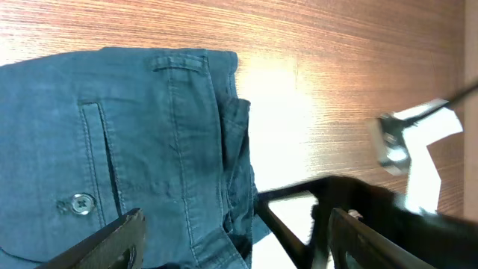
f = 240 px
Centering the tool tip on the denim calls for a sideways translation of 100 millimetres to the left.
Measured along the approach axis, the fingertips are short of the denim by 125 millimetres.
